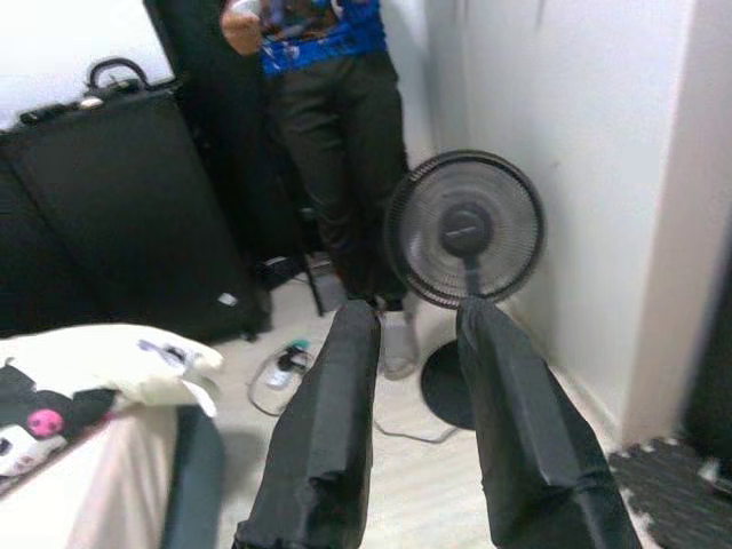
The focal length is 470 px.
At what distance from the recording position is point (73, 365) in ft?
2.437

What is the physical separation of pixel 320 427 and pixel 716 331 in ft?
3.080

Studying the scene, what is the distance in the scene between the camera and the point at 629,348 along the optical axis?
33.35 inches

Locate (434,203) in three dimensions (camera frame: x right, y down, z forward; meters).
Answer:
(0.143, -0.151, 1.015)

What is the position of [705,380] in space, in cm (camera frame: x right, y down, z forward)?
(61.3, 19.6, 84.3)

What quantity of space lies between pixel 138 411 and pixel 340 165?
747mm

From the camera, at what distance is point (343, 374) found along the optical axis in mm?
76

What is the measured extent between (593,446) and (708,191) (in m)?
0.737

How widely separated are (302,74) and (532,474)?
1210mm

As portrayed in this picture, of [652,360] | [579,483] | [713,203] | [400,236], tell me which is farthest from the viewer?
[400,236]

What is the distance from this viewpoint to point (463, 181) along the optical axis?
3.302 feet

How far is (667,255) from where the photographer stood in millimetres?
711

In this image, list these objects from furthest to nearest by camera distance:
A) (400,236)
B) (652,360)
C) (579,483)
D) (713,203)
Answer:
(400,236) → (652,360) → (713,203) → (579,483)

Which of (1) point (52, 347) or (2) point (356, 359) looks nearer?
(2) point (356, 359)

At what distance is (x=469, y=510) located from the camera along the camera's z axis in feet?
3.181

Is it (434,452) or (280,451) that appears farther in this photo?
(434,452)

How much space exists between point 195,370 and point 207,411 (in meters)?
0.081

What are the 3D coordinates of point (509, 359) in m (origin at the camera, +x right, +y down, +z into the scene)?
(0.024, 0.015, 0.078)

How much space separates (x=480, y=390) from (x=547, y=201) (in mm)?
1016

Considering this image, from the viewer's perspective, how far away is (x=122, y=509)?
711mm

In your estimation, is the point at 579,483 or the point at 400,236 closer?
the point at 579,483

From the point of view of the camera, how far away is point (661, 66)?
611mm

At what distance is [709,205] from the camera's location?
25.80 inches
